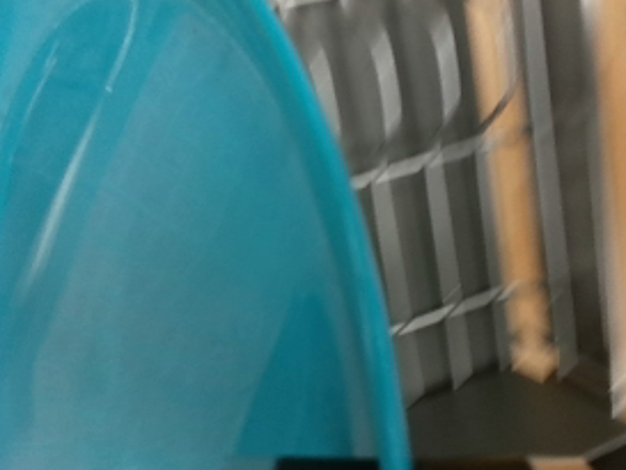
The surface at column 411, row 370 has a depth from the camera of 40.4 centimeters.
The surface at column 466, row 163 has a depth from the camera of 38.7 centimeters.
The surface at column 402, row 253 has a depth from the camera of 38.6 centimeters.
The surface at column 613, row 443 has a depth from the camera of 35.6 centimeters.
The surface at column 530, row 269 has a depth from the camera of 41.2 centimeters.
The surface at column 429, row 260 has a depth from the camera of 39.2 centimeters.
